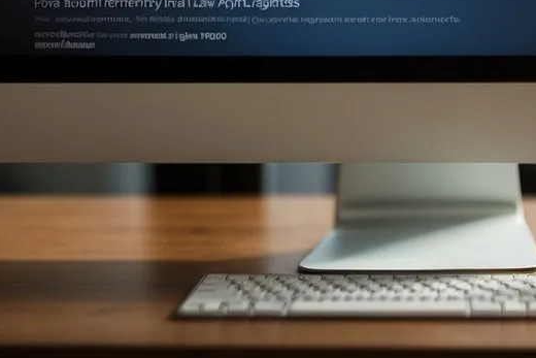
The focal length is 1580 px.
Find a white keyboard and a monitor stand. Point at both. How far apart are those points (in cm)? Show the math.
White keyboard: at (401, 296), depth ≈ 101.1 cm
Monitor stand: at (427, 218), depth ≈ 118.2 cm
Offset across the image ≈ 2.3 cm
Depth offset = 118.2 - 101.1 = 17.1 cm
Distance = √(offset across the image² + depth offset²) = √(2.3² + 17.1²) = 17.3 cm
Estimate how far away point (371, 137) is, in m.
1.12
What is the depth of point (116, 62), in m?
1.13
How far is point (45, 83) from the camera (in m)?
1.12
